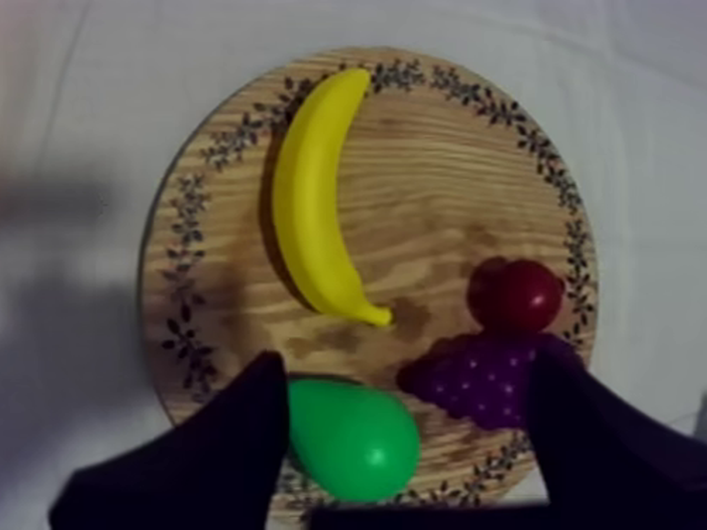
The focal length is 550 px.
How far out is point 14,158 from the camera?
0.899 feet

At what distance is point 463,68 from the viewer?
14.44 inches

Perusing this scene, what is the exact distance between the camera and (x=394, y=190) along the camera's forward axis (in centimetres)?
35.5

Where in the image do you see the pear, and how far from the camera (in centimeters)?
(349, 436), 28.1 centimeters

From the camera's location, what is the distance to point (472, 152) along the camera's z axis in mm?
374

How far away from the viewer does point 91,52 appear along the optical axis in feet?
0.955

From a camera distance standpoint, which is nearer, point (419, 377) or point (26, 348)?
point (26, 348)

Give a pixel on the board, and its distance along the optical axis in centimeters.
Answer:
[422, 183], 36.3 centimeters

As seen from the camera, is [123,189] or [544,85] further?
[544,85]

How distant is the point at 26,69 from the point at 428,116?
26.8 cm

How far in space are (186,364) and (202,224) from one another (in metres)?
0.079

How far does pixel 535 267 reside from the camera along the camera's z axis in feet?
1.128

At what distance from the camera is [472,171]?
376 millimetres

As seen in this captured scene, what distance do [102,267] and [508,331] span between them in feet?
0.848

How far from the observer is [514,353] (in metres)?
0.334

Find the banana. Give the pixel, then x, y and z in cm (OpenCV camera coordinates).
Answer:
(313, 190), at (-2.1, -4.0, 29.3)

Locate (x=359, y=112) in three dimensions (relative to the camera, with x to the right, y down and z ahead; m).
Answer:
(0.003, -0.098, 0.342)

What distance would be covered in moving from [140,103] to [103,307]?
123 millimetres

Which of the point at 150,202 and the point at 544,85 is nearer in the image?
the point at 150,202

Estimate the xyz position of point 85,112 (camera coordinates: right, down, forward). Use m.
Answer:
(-0.162, -0.091, 0.290)
